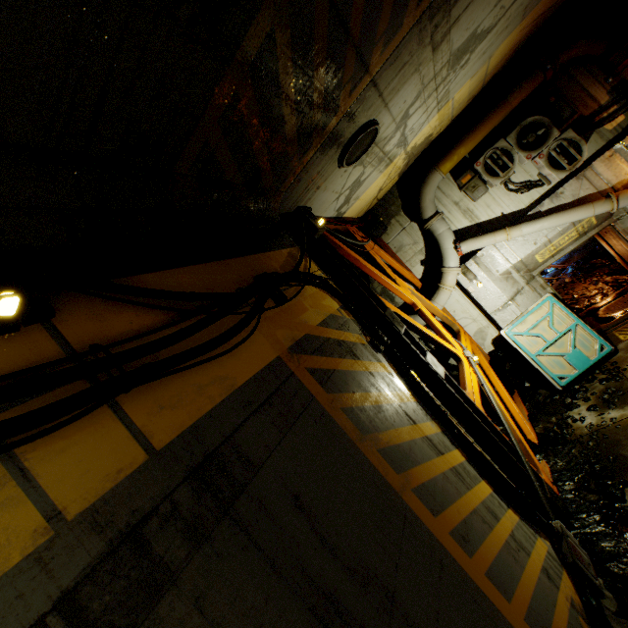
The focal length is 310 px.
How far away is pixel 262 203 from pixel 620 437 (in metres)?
7.81

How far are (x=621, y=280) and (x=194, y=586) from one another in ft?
45.2

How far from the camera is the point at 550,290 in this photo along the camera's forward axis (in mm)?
8875

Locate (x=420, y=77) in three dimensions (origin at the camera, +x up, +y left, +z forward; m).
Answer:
(3.54, -1.59, 4.69)

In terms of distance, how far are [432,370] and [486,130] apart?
6.47 metres

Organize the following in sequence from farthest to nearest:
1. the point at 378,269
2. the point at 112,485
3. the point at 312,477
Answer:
1. the point at 378,269
2. the point at 312,477
3. the point at 112,485

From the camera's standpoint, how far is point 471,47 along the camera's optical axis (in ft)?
17.0

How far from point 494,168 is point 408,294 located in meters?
3.88

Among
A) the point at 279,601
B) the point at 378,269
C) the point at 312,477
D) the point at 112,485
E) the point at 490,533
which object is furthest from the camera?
the point at 378,269

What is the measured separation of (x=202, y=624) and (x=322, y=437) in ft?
4.39

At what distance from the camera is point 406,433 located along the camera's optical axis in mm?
3416

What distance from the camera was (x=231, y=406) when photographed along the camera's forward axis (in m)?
2.10

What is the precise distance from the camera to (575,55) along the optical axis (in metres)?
6.95

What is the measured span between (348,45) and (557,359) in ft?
28.5

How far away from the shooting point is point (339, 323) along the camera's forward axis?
13.1 ft

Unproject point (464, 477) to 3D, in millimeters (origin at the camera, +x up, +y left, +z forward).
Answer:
(-1908, -1759, 3668)

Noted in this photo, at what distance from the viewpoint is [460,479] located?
11.7 feet

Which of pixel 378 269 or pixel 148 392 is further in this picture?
pixel 378 269

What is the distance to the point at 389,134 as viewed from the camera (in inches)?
225

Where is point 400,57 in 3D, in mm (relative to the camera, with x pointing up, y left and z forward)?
(3143, -1064, 3846)

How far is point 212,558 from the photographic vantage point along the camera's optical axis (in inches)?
58.6

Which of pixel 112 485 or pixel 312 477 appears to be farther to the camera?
pixel 312 477

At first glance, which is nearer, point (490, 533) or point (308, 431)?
point (308, 431)
